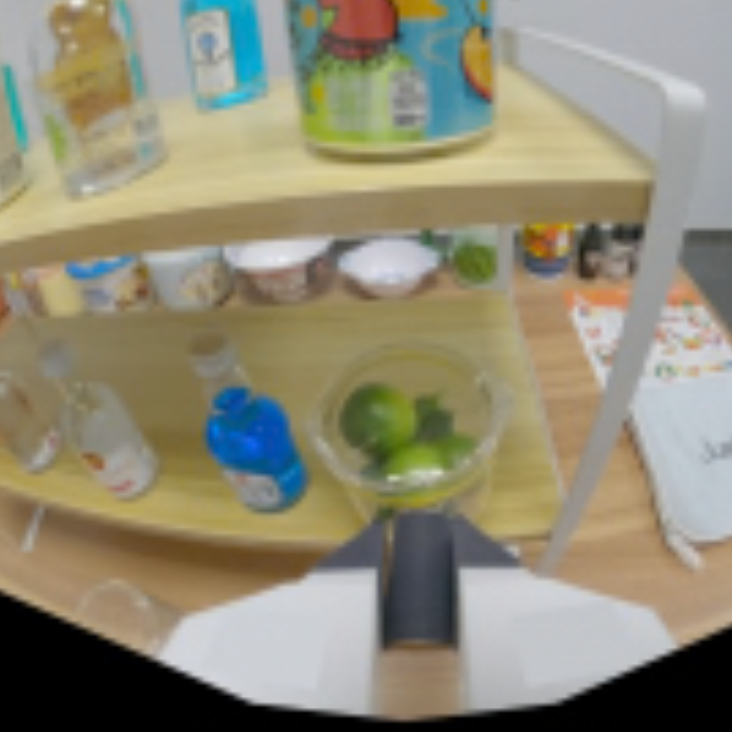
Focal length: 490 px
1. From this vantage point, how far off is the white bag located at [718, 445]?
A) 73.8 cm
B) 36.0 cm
B)
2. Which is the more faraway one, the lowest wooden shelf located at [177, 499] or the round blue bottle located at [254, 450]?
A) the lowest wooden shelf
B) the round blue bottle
A)
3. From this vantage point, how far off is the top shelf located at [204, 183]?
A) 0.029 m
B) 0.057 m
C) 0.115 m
C)
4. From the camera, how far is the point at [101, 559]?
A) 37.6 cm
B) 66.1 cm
A)
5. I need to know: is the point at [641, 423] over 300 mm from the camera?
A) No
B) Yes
B)
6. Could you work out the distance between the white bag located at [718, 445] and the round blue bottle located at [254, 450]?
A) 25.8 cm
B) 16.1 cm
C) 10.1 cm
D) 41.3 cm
D)
